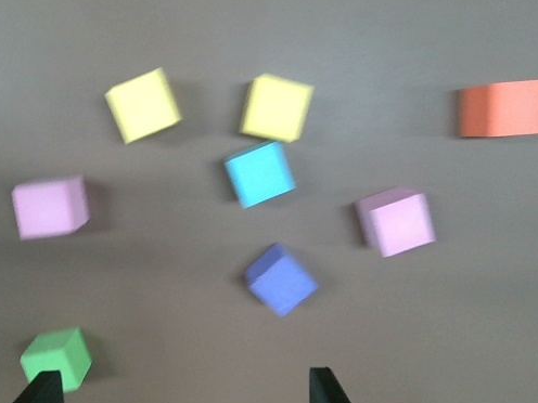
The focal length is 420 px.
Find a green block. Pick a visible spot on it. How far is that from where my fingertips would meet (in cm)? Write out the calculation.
Where the fingertips would meet: pixel (187, 374), depth ≈ 16.4 cm
Green block: pixel (56, 356), depth ≈ 53.0 cm
Ahead = object depth − fingertip depth = 53.0 − 16.4 = 36.6 cm
Right of the fingertips ≈ -19.0 cm
Down from the fingertips ≈ 11.2 cm
Distance = √(ahead² + right² + down²) = √(36.6² + (-19.0)² + 11.2²) = 42.7 cm
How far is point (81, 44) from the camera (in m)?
0.510
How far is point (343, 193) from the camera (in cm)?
54.8
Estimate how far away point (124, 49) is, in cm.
51.1
